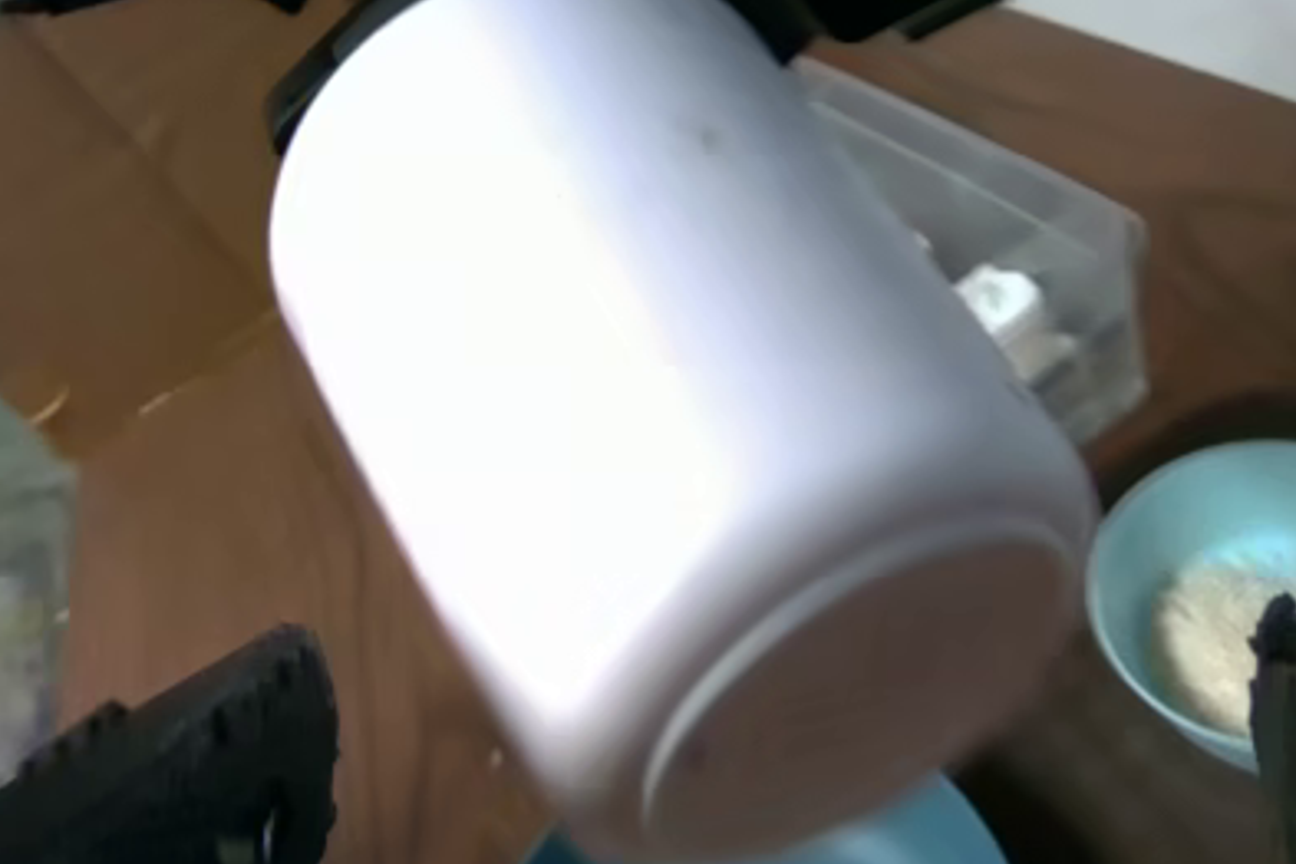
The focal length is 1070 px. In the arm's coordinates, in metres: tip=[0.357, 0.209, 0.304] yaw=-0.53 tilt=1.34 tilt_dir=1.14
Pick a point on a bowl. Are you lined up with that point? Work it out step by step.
Bowl: pixel (1291, 512)
Where the gripper would land, going straight down: (768, 713)
Error right in the image: about 0.090 m
Error up in the image: about 0.214 m
Image right, in the arm's axes = (cos(yaw), sin(yaw)) = (cos(-0.53), sin(-0.53)) = (0.863, -0.506)
Image up, in the arm's axes = (-sin(yaw), cos(yaw)) = (0.506, 0.863)
Move = error right * image right + error up * image up = 0.090 * (0.863, -0.506) + 0.214 * (0.506, 0.863) = (0.186, 0.139) m
Goal = tip + move = (0.357, 0.209) + (0.186, 0.139) = (0.543, 0.348) m
Distance to move = sqrt(0.186^2 + 0.139^2) = 0.232 m
Lined up (within 0.02 m)? 0.232 >= 0.02, so no
